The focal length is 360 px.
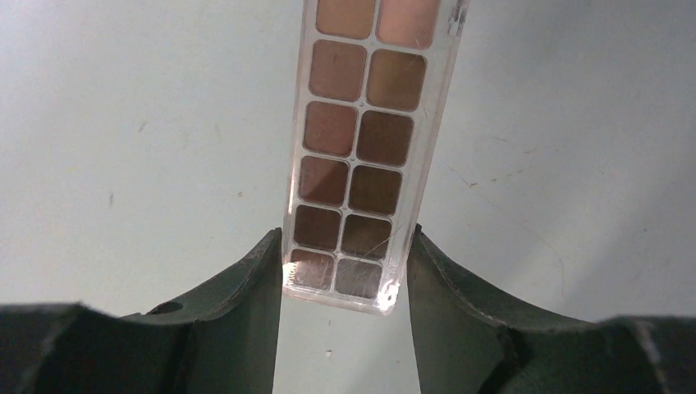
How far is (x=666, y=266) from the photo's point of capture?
34.1 centimetres

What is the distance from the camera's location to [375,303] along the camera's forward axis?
6.00 inches

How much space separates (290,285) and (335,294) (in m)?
0.020

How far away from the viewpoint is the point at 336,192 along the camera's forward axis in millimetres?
139

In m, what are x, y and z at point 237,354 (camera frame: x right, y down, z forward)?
(-0.024, 0.033, 0.074)

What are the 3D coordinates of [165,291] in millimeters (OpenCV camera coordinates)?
(-170, 87, 323)

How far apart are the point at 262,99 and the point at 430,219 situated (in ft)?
0.614

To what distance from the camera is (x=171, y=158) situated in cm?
31.5

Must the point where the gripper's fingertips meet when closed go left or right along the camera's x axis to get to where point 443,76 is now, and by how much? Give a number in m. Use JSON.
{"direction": "right", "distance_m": 0.033}

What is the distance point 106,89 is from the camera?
30.9cm

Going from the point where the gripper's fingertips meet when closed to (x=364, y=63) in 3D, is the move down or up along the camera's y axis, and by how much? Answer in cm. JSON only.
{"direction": "up", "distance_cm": 6.4}

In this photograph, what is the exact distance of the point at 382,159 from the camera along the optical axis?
133mm

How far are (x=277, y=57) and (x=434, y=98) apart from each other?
0.752ft

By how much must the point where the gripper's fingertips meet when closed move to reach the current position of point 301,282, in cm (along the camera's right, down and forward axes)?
(-2.0, 2.0, 0.3)

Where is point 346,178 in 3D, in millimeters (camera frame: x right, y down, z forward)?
(-2, -7, 137)

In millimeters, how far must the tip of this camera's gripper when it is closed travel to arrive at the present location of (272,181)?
186

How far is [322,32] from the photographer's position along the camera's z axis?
12.2 centimetres

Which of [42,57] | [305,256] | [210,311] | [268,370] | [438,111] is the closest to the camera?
[210,311]

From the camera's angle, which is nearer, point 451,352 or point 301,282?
point 451,352

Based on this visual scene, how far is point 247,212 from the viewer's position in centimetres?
32.1

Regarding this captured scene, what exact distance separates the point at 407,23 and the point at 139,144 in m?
0.285

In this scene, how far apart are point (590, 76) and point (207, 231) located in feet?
1.248

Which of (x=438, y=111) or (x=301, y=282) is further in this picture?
(x=301, y=282)

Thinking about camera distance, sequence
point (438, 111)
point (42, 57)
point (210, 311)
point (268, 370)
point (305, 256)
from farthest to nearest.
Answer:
1. point (42, 57)
2. point (305, 256)
3. point (438, 111)
4. point (268, 370)
5. point (210, 311)

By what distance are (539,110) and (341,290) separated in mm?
276

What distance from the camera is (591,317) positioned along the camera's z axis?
1.119 ft

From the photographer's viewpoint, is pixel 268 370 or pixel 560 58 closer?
pixel 268 370
